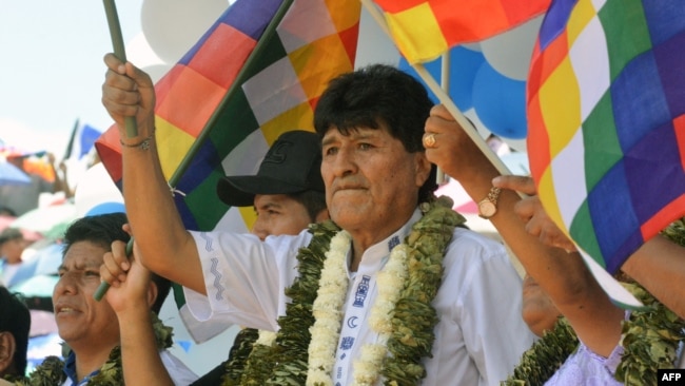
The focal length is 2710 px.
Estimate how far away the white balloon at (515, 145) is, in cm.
1166.4
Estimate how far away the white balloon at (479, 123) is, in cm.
1189.8
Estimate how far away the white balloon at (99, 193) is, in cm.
1224.2
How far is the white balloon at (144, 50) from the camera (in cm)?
1210.9
